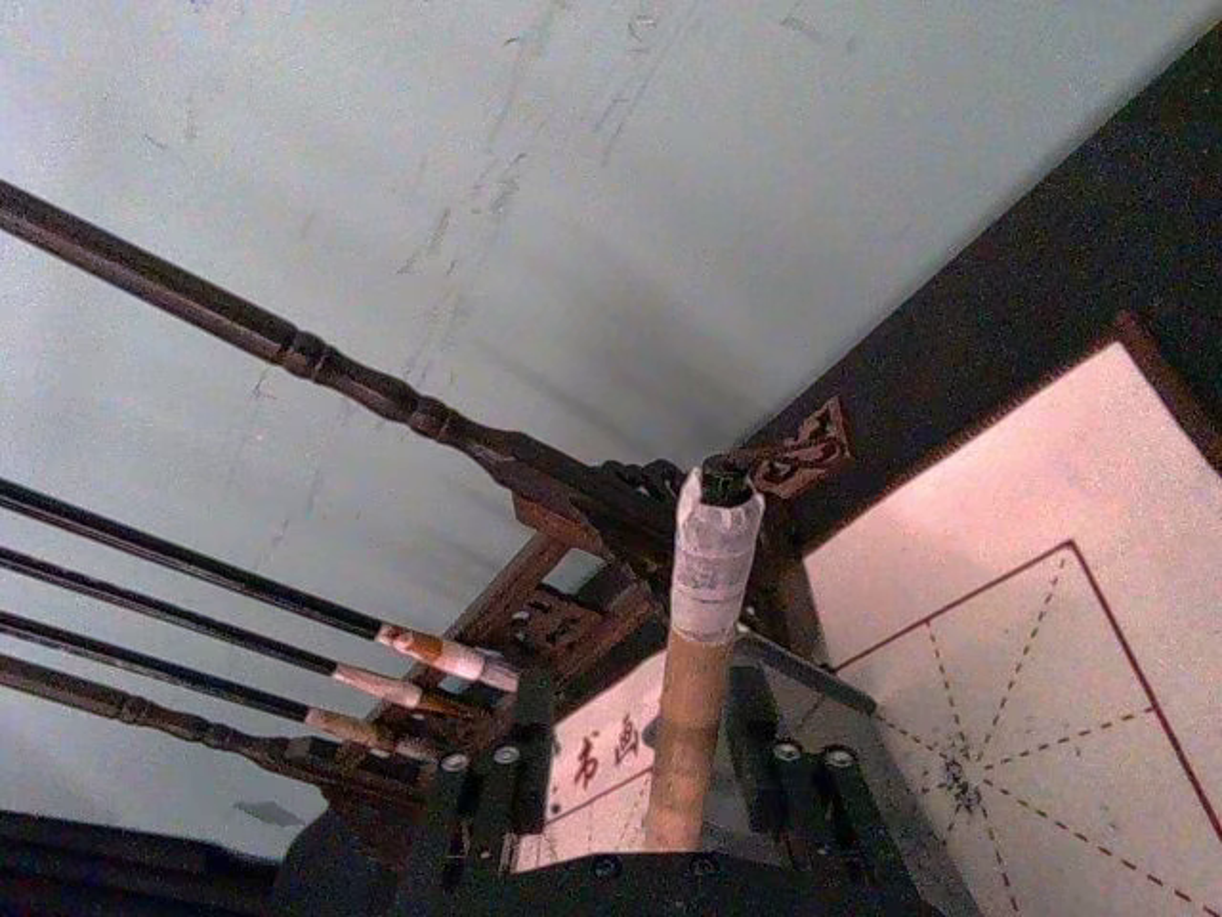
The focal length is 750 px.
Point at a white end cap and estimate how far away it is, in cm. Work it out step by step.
Position in the image: (716, 549)
Edges: (674, 549), (750, 566)
Size in the image = sqrt((750 - 674)^2 + (566 - 549)^2) = 78 px
Actual size ≈ 1.5 cm
Depth = focal length * actual size / size in the image = 750 * 1.5 / 78 = 14.4 cm
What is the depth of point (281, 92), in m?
0.28
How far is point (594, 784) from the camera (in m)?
0.37
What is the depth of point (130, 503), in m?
0.45
